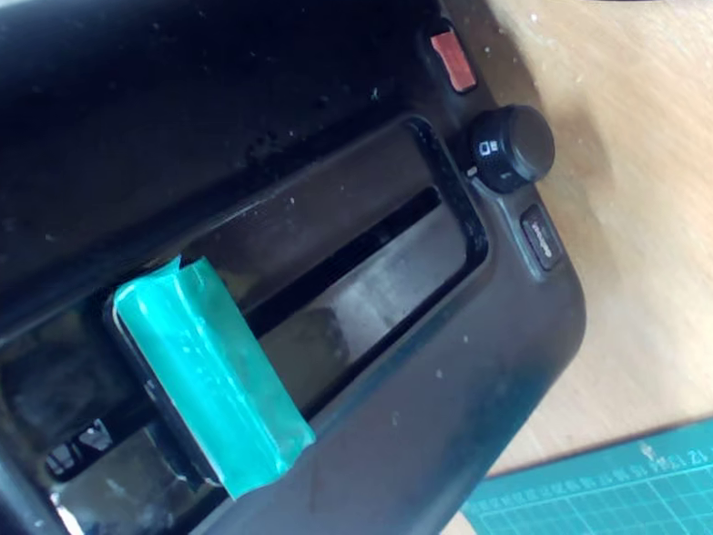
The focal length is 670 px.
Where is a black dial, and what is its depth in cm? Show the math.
Position in the image: (513, 149)
Edge pixels: (502, 107), (522, 187)
Span in the image = sqrt((522 - 502)^2 + (187 - 107)^2) = 82 px
Actual span ≈ 3.6 cm
Distance from the camera = focal length * actual span / span in the image = 670 * 3.6 / 82 = 29.4 cm
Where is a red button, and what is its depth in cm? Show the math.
Position in the image: (452, 59)
Edge pixels: (440, 33), (468, 89)
Span in the image = sqrt((468 - 440)^2 + (89 - 33)^2) = 63 px
Actual span ≈ 2.8 cm
Distance from the camera = focal length * actual span / span in the image = 670 * 2.8 / 63 = 29.8 cm
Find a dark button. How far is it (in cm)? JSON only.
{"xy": [541, 236], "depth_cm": 32.3}
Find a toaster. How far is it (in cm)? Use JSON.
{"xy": [117, 80], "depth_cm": 20.3}
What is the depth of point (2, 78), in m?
0.184
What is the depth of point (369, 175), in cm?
26.0
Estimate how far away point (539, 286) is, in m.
0.317
